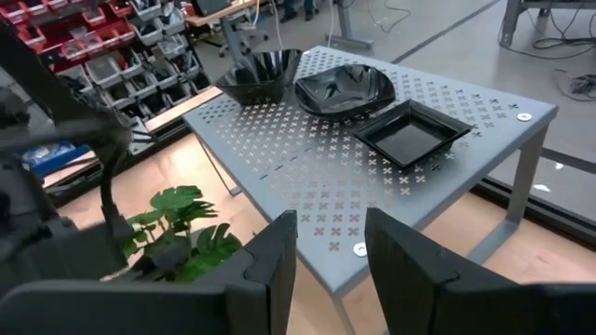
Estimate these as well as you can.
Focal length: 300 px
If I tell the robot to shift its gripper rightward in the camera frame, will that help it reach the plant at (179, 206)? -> no
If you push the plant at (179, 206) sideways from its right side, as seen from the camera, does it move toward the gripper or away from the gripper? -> away from the gripper
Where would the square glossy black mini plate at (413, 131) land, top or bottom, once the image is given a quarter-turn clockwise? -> bottom
